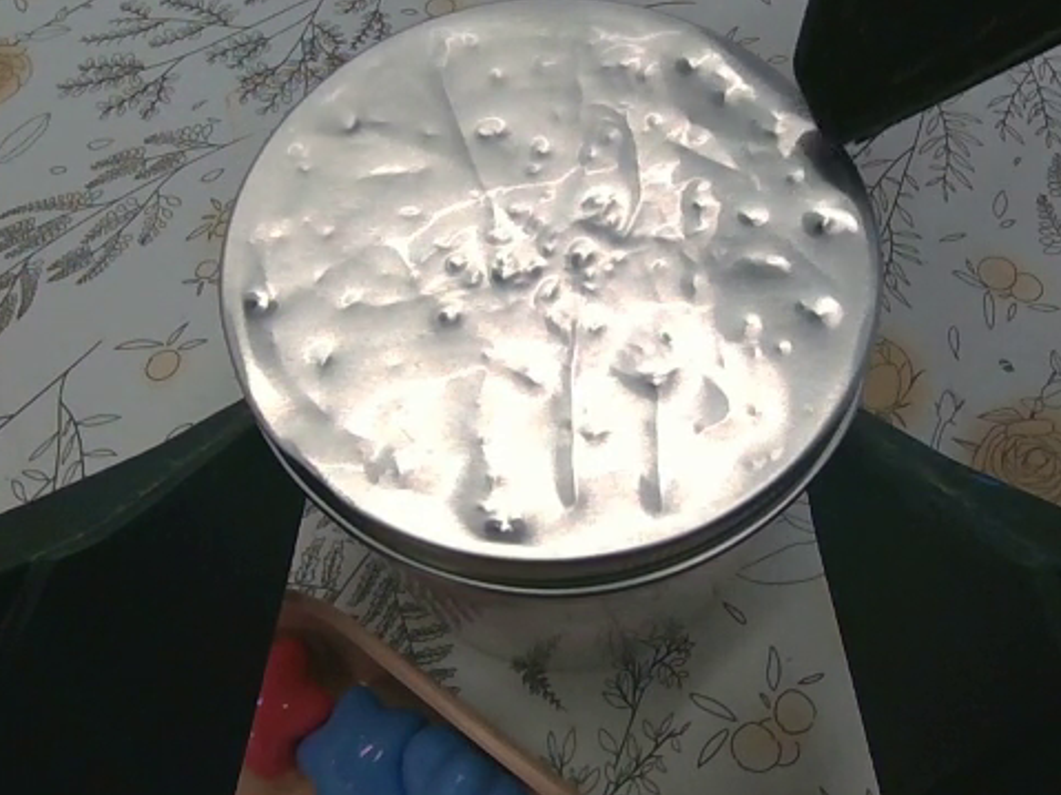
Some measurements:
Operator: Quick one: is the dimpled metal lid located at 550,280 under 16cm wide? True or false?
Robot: true
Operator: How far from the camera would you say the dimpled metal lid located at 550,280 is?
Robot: approx. 4.2in
